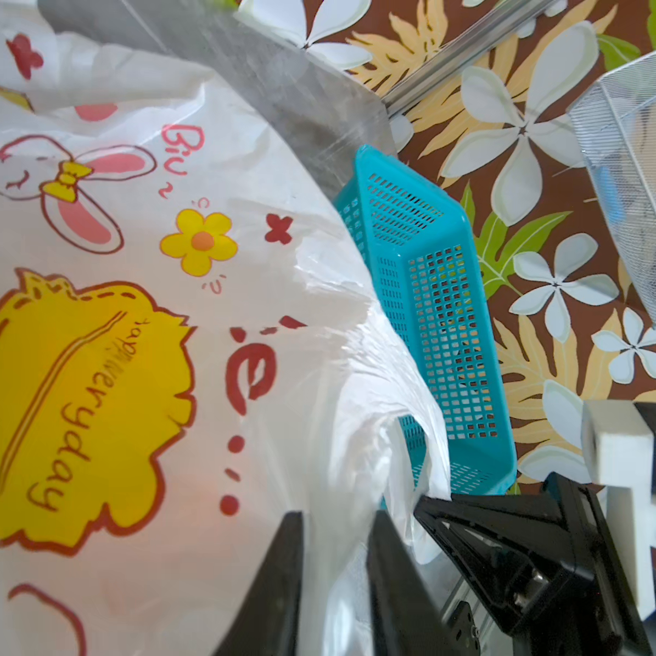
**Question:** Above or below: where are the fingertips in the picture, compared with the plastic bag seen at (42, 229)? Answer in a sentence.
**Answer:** The fingertips appear below the plastic bag seen at (42, 229) in the picture.

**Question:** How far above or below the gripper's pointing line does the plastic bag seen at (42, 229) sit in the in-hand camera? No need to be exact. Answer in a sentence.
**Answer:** Measured in the wrist cam image, the plastic bag seen at (42, 229)'s vertical distance from the end effector's aim line is 50 mm up.

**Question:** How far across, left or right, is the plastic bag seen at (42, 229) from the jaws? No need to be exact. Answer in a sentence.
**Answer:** The lateral offset of the plastic bag seen at (42, 229) from the gripper fingertips is 129 mm to the left.

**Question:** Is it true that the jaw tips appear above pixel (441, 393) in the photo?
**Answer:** No.

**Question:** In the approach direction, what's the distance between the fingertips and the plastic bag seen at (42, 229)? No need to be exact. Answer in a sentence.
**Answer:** Only counting the approach direction, the plastic bag seen at (42, 229) is forward of the fingertip plane by 101 mm.

